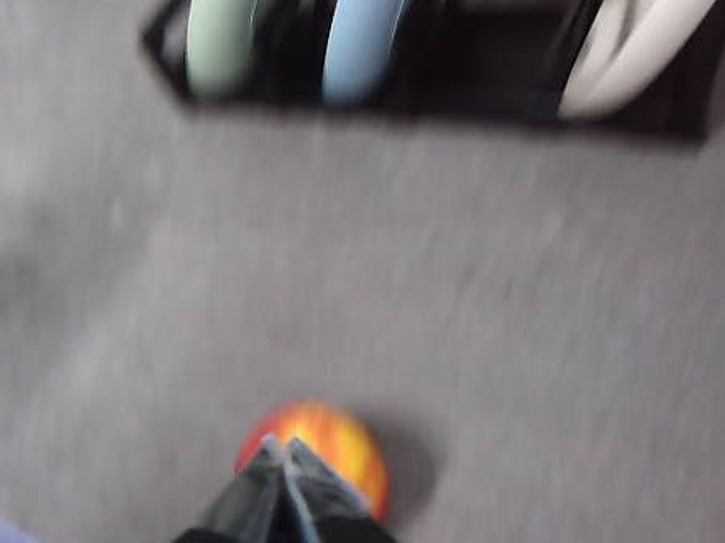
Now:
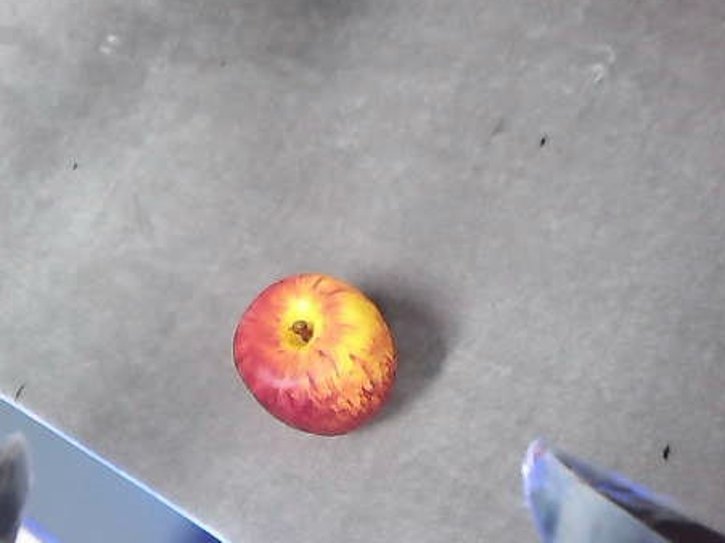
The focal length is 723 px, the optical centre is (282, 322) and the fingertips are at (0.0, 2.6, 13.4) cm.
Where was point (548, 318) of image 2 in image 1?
[530, 439]
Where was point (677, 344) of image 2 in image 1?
[649, 457]
